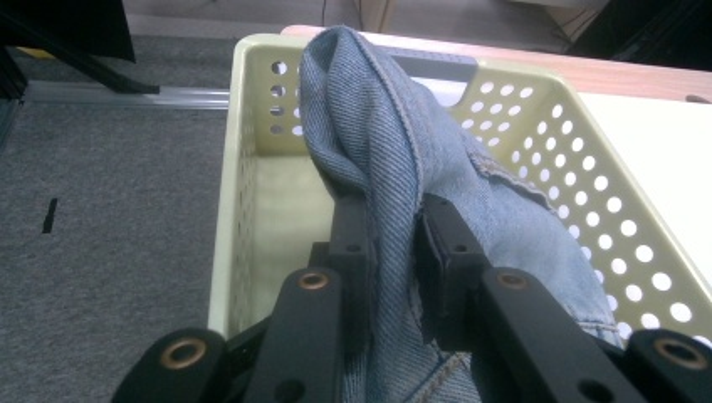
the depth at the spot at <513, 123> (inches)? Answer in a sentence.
The spot at <513, 123> has a depth from the camera of 10.5 in.
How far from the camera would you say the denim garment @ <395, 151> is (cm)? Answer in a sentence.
The denim garment @ <395, 151> is at a depth of 9.4 cm.
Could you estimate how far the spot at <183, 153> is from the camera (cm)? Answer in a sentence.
From where the picture was taken, the spot at <183, 153> is about 104.6 cm away.
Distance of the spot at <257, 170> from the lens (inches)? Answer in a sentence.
From the viewpoint of this photo, the spot at <257, 170> is 9.7 in away.
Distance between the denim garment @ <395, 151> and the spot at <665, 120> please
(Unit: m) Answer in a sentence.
Measured in 3D, the distance from the denim garment @ <395, 151> to the spot at <665, 120> is 0.458 m.
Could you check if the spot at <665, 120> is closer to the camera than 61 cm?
Yes.
